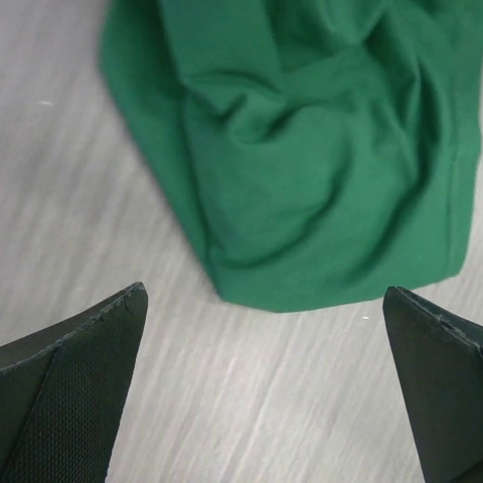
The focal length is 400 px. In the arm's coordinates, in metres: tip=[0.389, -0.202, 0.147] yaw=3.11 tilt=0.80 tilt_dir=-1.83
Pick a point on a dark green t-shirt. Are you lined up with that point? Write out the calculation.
Dark green t-shirt: at (307, 131)
Going straight down, the gripper lands at: (232, 256)
Gap right in the picture ~ 0.048 m
Gap up in the picture ~ 0.079 m
Picture right, in the arm's axes = (cos(yaw), sin(yaw)) = (cos(3.11), sin(3.11)) = (-1.000, 0.032)
Picture up, in the arm's axes = (-sin(yaw), cos(yaw)) = (-0.032, -1.000)
Move = gap right * picture right + gap up * picture up = 0.048 * (-1.000, 0.032) + 0.079 * (-0.032, -1.000) = (-0.051, -0.077) m
Goal = tip + move = (0.389, -0.202) + (-0.051, -0.077) = (0.338, -0.279) m
Length of the move = sqrt((-0.051)**2 + (-0.077)**2) = 0.092 m
Lined up (within 0.02 m)? 0.092 >= 0.02, so no
